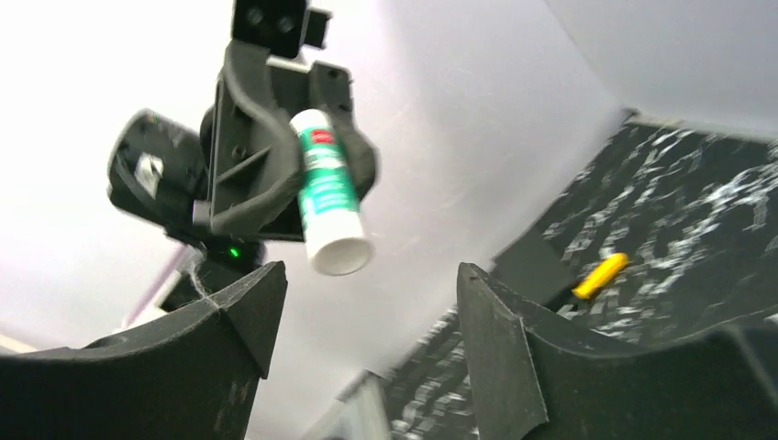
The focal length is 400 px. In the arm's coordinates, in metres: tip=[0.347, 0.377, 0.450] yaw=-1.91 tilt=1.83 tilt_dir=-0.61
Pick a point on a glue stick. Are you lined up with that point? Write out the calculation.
Glue stick: pixel (338, 247)
Going straight down, the gripper lands at: (368, 271)
Offset right in the picture ≈ 0.011 m, ignoring height (the point only appears left of the landing spot because of the viewpoint)
Offset up in the picture ≈ -0.019 m, ignoring height (the point only appears above the landing spot because of the viewpoint)
Picture right, in the arm's axes = (cos(yaw), sin(yaw)) = (cos(-1.91), sin(-1.91)) = (-0.333, -0.943)
Picture up, in the arm's axes = (-sin(yaw), cos(yaw)) = (0.943, -0.333)
Move = offset right × picture right + offset up × picture up = 0.011 × (-0.333, -0.943) + (-0.019) × (0.943, -0.333) = (-0.022, -0.004) m
Goal = tip + move = (0.347, 0.377) + (-0.022, -0.004) = (0.325, 0.373) m
Distance to move = √((-0.022)² + (-0.004)²) = 0.022 m
Lined up (within 0.02 m)? 0.022 ≥ 0.02, so no
